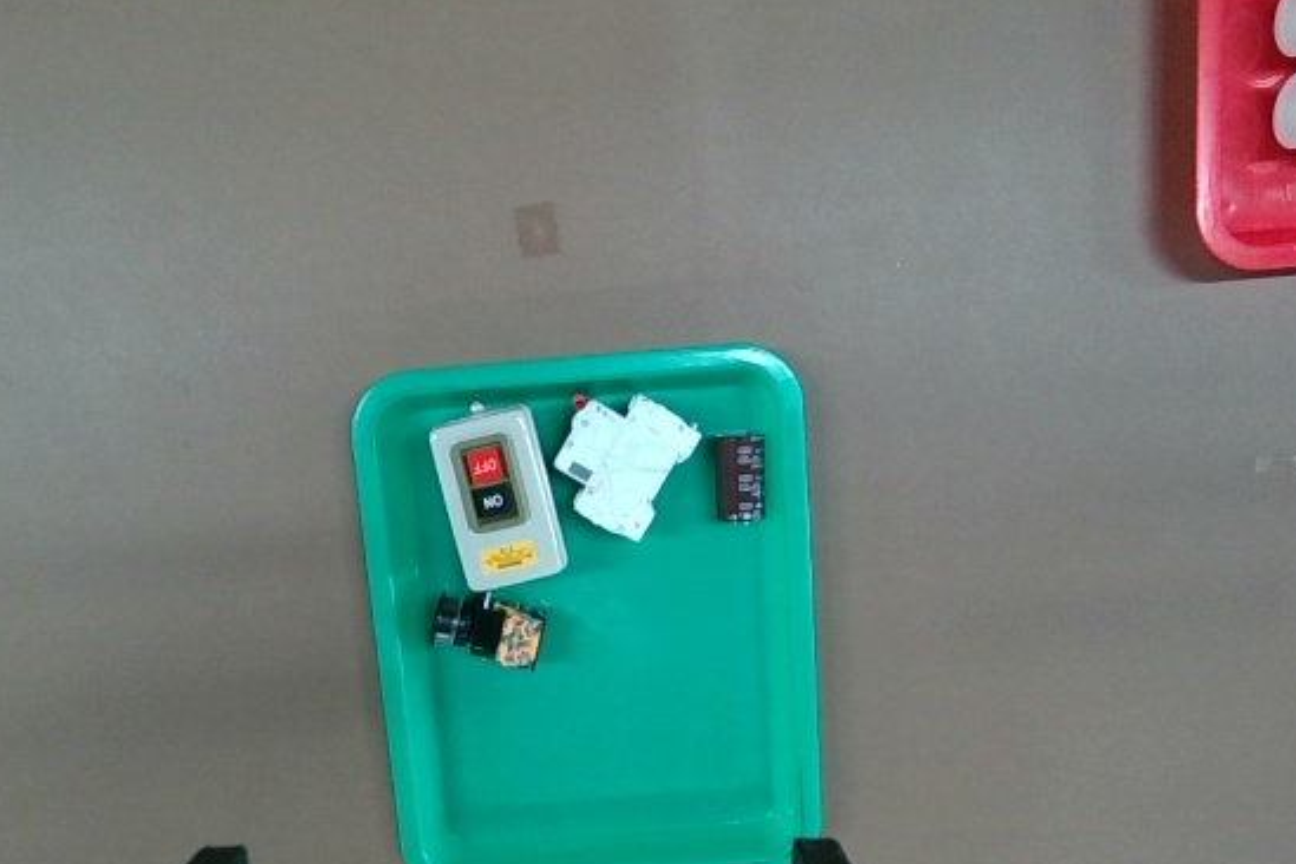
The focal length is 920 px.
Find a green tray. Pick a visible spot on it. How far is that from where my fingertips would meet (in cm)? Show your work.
Where the fingertips would meet: at (526, 858), depth ≈ 16.4 cm
Green tray: at (652, 756), depth ≈ 59.0 cm
Forward = object depth − fingertip depth = 59.0 − 16.4 = 42.6 cm
Right of the fingertips ≈ 5.5 cm
Down from the fingertips ≈ 9.5 cm
Distance = √(forward² + right² + down²) = √(42.6² + 5.5² + 9.5²) = 44.0 cm
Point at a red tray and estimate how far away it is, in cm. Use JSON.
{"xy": [1261, 194], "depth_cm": 53.4}
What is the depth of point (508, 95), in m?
0.533
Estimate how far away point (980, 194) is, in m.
0.539
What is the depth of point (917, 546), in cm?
57.1
